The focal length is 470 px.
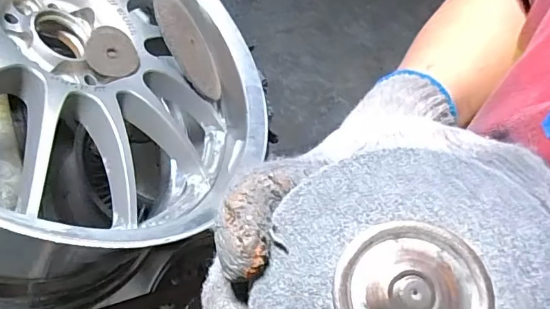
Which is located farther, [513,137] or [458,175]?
[513,137]

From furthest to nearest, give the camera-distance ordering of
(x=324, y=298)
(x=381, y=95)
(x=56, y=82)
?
1. (x=56, y=82)
2. (x=381, y=95)
3. (x=324, y=298)

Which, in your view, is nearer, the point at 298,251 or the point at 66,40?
the point at 298,251

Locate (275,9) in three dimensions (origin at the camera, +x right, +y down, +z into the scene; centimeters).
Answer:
(-0.6, -44.6, 152.5)

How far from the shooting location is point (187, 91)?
21.26 inches

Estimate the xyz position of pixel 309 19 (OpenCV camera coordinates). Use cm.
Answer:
(9.7, -41.2, 152.9)

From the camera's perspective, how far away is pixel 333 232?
6.64 inches

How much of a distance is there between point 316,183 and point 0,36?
13.73 inches

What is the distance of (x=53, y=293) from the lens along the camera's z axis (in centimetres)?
48.3

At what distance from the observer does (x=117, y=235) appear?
0.357 meters

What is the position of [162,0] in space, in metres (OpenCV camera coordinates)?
(-0.130, -0.175, 0.543)

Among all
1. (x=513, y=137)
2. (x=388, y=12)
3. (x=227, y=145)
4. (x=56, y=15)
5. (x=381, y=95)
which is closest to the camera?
(x=513, y=137)

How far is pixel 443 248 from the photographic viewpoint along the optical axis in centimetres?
16.6

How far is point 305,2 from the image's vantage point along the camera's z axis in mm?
1540

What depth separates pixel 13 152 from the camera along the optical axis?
567 mm

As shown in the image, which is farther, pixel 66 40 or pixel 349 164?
pixel 66 40

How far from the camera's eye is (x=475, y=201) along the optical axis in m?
0.172

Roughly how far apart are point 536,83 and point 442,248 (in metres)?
0.109

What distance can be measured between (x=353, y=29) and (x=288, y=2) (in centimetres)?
21.8

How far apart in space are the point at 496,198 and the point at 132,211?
32.8cm

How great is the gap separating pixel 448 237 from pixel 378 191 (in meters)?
0.027

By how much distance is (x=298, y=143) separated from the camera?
1.342m

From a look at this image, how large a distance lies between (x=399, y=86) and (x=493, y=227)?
0.137 meters
